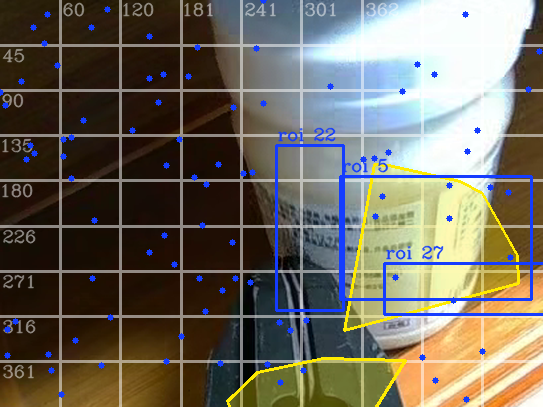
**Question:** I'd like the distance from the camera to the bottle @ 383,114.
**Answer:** Its depth is about 8.5 centimeters.

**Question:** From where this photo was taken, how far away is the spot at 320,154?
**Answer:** Somewhere near 9.2 centimeters.

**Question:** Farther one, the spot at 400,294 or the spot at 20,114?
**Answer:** The spot at 20,114 sits farther back.

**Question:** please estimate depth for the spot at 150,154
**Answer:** It's about 22.2 centimeters away.

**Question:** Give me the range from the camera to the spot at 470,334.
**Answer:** The camera is 14.0 centimeters from the spot at 470,334.

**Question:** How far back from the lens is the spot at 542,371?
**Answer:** 13.4 centimeters.

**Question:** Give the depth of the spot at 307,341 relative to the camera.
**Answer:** I'd say 7.8 centimeters.

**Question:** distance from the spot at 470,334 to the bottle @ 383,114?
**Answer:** Around 8.3 centimeters, point to point.

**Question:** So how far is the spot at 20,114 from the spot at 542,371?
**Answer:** About 19.4 centimeters, straight-line.

